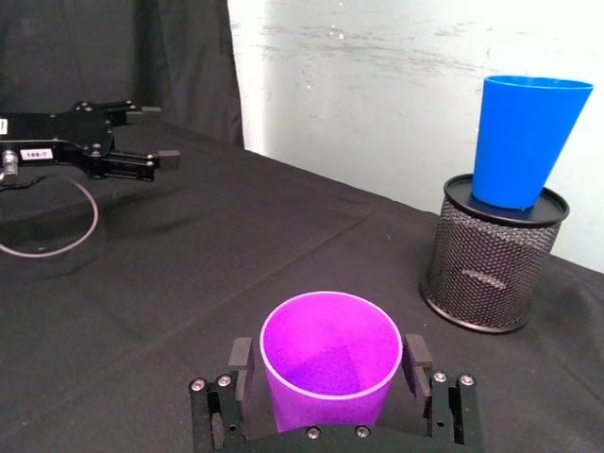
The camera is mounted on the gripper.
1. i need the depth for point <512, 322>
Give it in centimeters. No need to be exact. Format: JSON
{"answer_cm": 29}
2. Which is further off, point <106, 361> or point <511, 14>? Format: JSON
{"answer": "point <511, 14>"}
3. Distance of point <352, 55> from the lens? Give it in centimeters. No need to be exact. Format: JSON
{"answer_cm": 78}
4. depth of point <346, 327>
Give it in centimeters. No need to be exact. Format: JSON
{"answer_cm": 16}
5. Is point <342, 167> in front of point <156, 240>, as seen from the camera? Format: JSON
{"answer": false}
